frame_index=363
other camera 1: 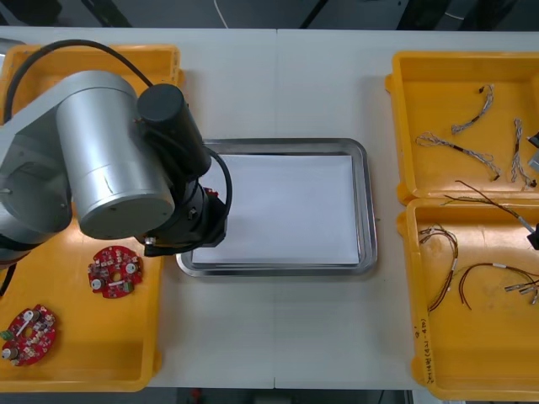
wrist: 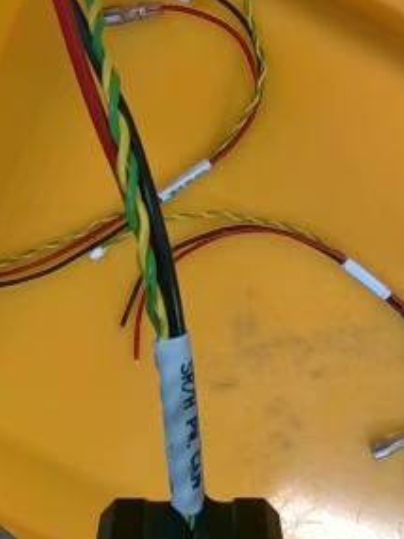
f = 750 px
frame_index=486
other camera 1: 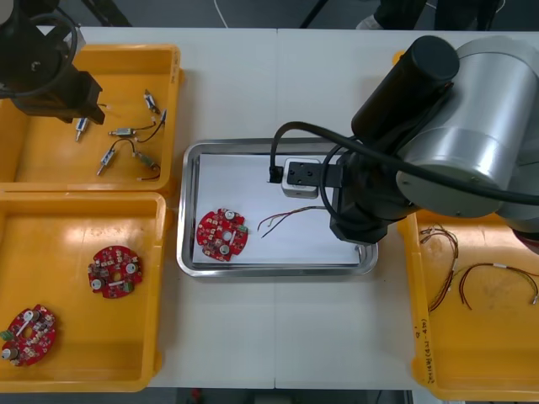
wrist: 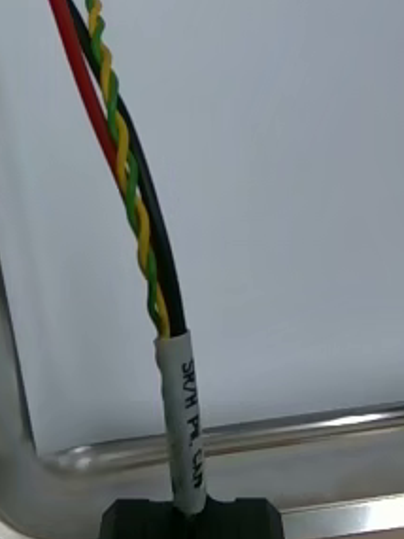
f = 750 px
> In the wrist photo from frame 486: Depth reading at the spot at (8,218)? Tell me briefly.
Close to 23 cm.
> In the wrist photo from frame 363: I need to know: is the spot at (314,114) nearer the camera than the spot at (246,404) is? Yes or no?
Yes.
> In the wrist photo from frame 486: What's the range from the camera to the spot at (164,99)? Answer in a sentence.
The camera is 22 cm from the spot at (164,99).
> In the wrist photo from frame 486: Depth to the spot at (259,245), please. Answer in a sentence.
It's about 24 cm away.
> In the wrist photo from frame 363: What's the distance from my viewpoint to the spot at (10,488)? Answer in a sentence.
The spot at (10,488) sits about 35 cm away.
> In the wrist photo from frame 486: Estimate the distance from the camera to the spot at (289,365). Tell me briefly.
25 cm or so.
